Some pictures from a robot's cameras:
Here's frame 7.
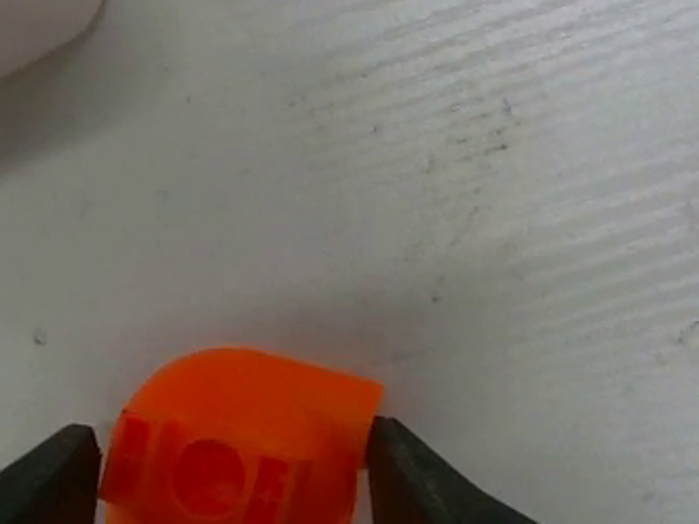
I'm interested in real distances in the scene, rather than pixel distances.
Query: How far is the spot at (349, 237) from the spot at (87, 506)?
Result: Approximately 6.5 cm
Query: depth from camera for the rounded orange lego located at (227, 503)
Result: Approximately 13.0 cm
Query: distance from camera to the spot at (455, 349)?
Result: Approximately 15.0 cm
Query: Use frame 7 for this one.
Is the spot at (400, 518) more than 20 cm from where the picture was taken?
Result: No
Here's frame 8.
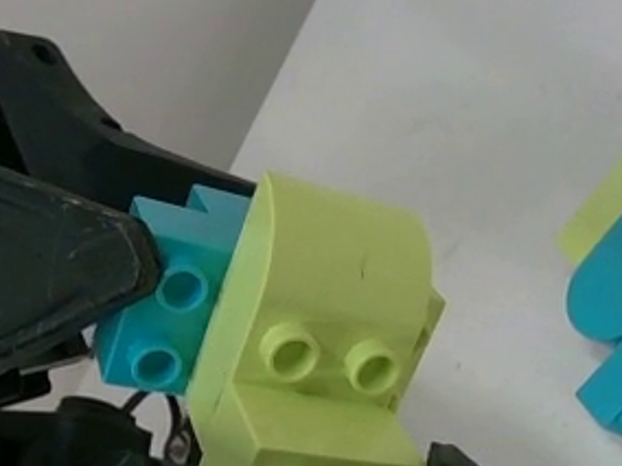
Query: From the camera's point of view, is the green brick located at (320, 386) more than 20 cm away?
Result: No
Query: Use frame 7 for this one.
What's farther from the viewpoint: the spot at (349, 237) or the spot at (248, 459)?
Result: The spot at (349, 237)
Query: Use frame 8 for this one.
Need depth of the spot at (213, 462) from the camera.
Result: Approximately 14.1 cm
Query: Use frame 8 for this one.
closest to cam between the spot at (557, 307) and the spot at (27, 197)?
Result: The spot at (27, 197)
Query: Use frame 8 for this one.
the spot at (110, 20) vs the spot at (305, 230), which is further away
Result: The spot at (110, 20)
